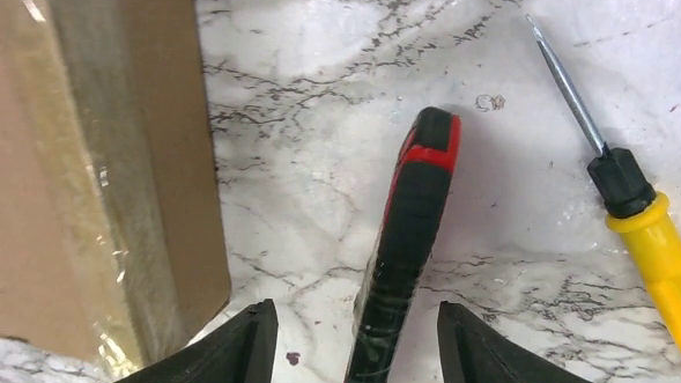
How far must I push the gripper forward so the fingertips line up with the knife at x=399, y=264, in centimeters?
0.9
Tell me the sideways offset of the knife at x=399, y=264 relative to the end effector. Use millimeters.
right by 14
